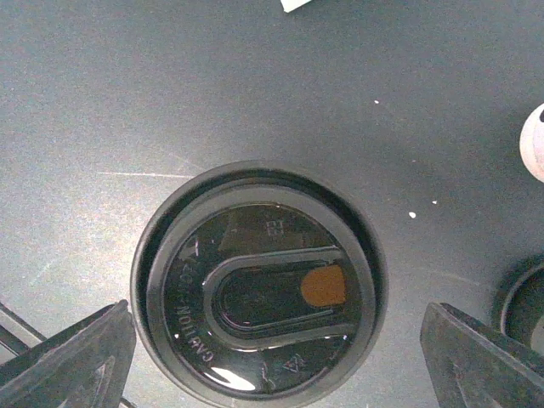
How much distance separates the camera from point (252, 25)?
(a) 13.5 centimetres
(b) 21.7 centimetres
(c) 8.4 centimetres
b
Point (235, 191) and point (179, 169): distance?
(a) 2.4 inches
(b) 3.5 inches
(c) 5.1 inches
c
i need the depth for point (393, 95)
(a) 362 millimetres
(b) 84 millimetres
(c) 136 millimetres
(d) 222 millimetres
d
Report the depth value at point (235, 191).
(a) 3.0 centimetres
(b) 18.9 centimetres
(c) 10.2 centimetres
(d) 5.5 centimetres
c
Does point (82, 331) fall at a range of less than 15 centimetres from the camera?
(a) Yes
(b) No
a
